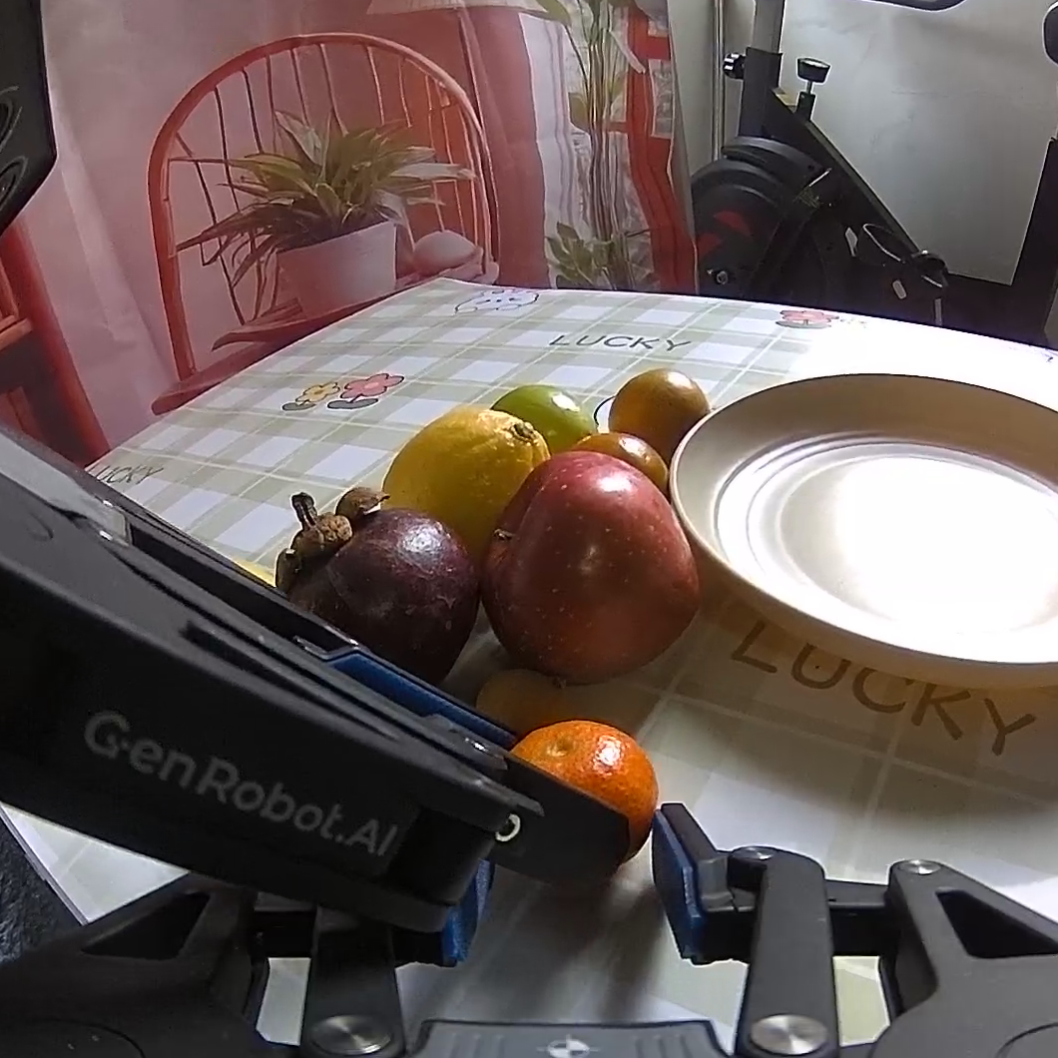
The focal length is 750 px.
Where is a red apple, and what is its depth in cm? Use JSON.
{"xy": [593, 585], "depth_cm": 18.6}
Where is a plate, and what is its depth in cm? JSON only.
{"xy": [936, 530], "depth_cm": 24.7}
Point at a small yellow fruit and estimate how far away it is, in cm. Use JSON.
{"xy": [460, 472], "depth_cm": 22.8}
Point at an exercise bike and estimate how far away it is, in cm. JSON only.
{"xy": [793, 225], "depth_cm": 105.6}
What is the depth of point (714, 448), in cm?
27.9
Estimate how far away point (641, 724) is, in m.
0.204
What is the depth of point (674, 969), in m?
0.147
